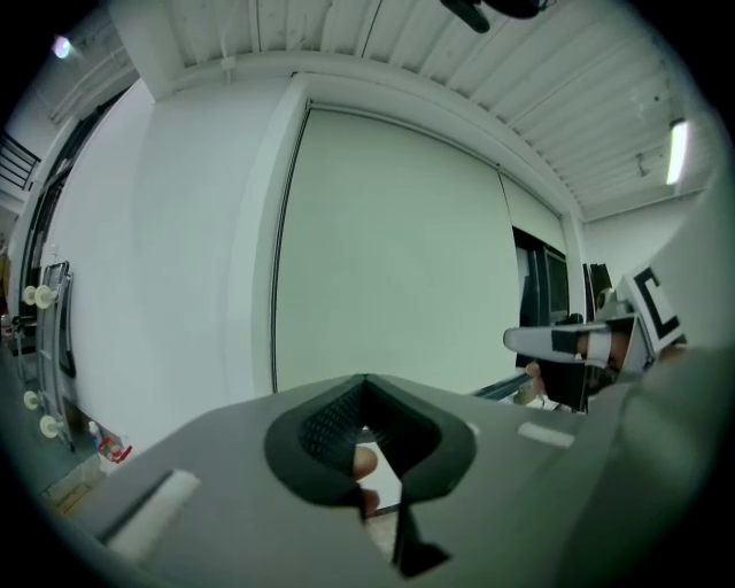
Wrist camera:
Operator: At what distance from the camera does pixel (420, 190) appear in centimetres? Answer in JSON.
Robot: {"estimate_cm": 87.1}
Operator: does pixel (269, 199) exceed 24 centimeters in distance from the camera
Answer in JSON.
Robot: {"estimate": true}
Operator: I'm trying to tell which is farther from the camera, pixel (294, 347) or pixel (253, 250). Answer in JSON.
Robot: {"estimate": "pixel (294, 347)"}
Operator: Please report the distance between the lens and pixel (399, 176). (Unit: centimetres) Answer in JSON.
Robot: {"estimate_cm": 84.4}
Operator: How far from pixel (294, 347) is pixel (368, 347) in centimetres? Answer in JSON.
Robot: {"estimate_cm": 30.9}
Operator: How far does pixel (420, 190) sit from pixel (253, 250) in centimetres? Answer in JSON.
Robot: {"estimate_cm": 89.2}
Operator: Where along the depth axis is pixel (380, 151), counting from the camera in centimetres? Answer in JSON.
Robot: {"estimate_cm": 83.1}
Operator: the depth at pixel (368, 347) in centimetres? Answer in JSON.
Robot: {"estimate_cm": 73.3}
